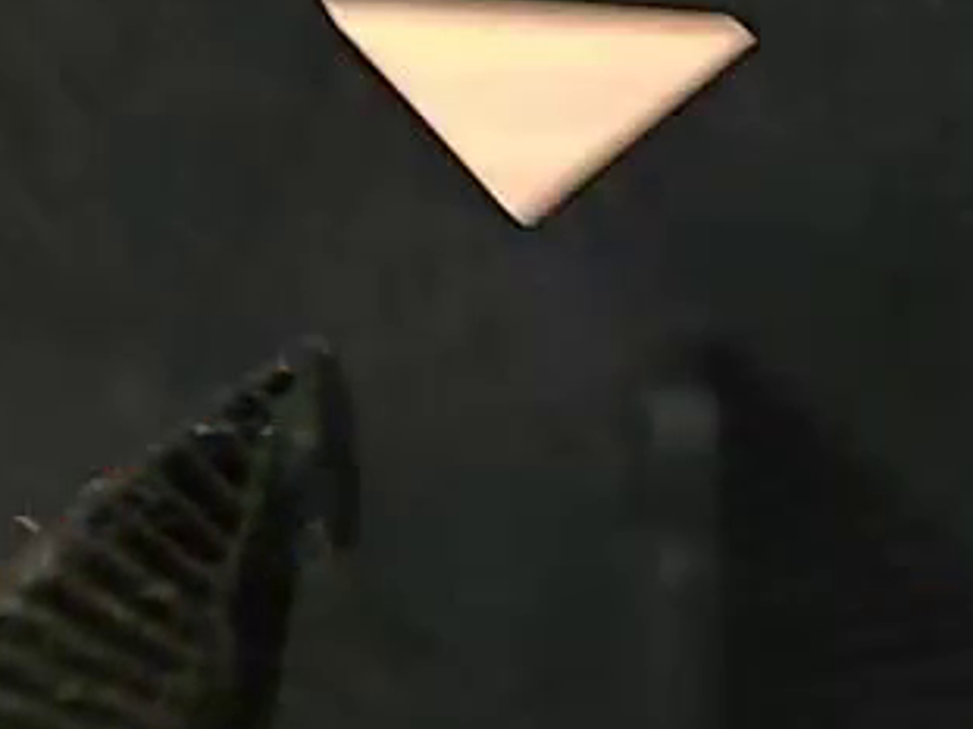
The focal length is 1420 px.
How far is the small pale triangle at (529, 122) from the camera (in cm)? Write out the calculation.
Real size: about 2.9 cm
Endpoints: (523, 223), (538, 2)
Apparent size = sqrt((538 - 523)^2 + (223 - 2)^2) = 222 px
Depth = focal length * real size / apparent size = 1420 * 2.9 / 222 = 18.5 cm
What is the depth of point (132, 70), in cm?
16.7
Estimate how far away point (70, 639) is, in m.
0.094
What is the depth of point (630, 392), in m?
0.193
